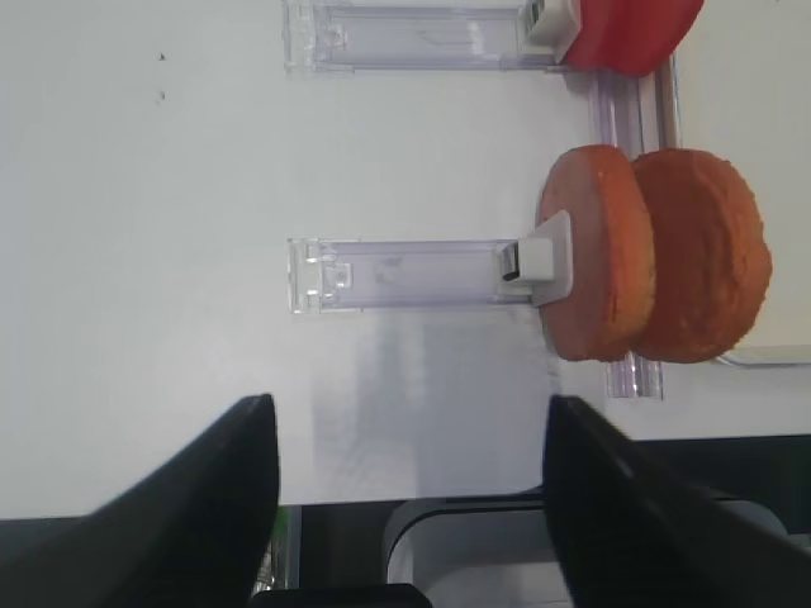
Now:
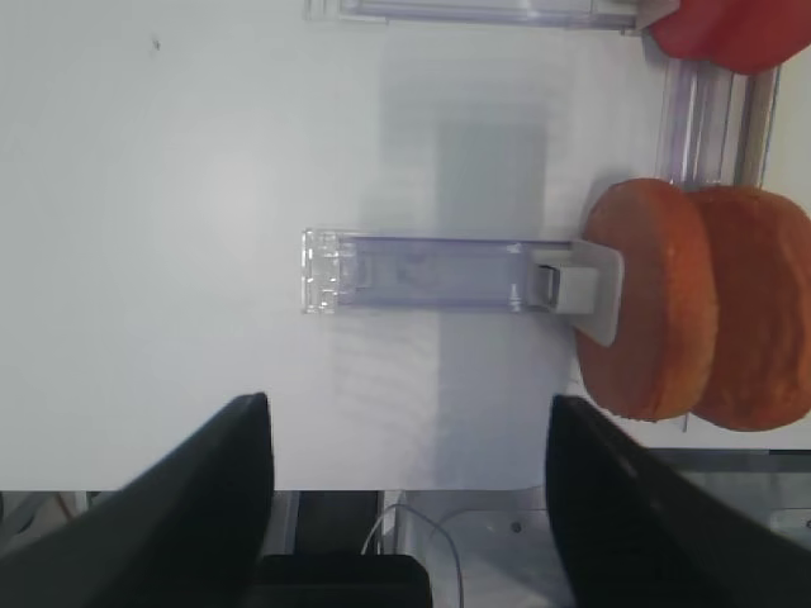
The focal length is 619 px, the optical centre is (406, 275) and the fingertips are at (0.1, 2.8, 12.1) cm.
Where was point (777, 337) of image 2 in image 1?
[710, 247]
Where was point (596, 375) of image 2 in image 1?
[559, 330]
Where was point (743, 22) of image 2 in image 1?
[630, 20]
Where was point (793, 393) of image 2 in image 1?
[736, 292]
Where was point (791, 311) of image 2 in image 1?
[715, 220]
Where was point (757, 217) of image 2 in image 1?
[674, 162]
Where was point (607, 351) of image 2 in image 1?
[567, 301]
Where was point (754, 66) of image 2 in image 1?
[649, 63]
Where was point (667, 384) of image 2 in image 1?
[618, 303]
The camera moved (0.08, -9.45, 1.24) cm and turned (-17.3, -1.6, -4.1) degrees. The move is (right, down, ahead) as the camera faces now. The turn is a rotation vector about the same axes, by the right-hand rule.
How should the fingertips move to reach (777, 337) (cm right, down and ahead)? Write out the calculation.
In image 1: (710, 247)
Lens distortion: small
Corrected for the turn = (710, 247) rotated by (17.3, 1.6, 4.1) degrees = (758, 74)
Shift in y = 74 - 337 = -263 px
Pixels from centre = 74 - 275 = -201 px
Depth = (focal length * move down - pixels from centre * move ahead) / shift = (619 * (-9.45) - (-201) * 1.24) / (-263) = (-5849.55 - (-249.24)) / (-263) = -5600.31 / (-263) = 21.3 cm
Right of the camera: about 12.6 cm
Down from the camera: about 2.1 cm
Offset = (right, down, depth) - fingertips = (12.6, 2.1, 21.3) - (0.1, 2.8, 12.1) = (12.5, -0.7, 9.2) cm
Would closing now pinch that exact spot? no
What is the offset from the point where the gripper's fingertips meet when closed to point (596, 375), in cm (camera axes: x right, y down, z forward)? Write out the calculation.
In image 1: (559, 330)
Lens distortion: small
Corrected for the turn = (559, 330) rotated by (17.3, 1.6, 4.1) degrees = (583, 153)
Shift in y = 153 - 375 = -222 px
Pixels from centre = 153 - 275 = -122 px
Depth = (focal length * move down - pixels from centre * move ahead) / shift = (619 * (-9.45) - (-122) * 1.24) / (-222) = (-5849.55 - (-151.28)) / (-222) = -5698.27 / (-222) = 25.7 cm
Right of the camera = (x - centre x) * depth / focal length = (596 - 406) * 25.7 / 619 = 7.9 cm
Down from the camera = (y - centre y) * depth / focal length = (375 - 275) * 25.7 / 619 = 4.2 cm
Offset = (right, down, depth) - fingertips = (7.9, 4.2, 25.7) - (0.1, 2.8, 12.1) = (7.8, 1.4, 13.6) cm
Would closing now pinch that exact spot? no
